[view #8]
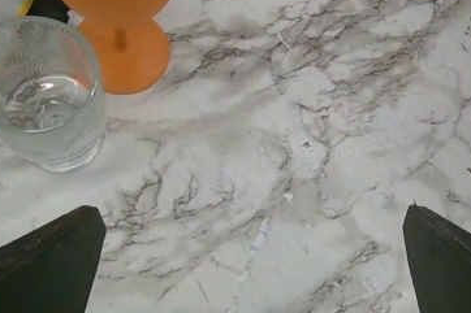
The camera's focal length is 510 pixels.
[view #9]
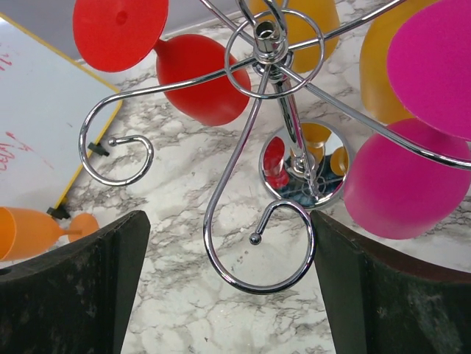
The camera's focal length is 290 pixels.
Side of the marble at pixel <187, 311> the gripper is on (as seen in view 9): right
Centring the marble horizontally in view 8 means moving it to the left.
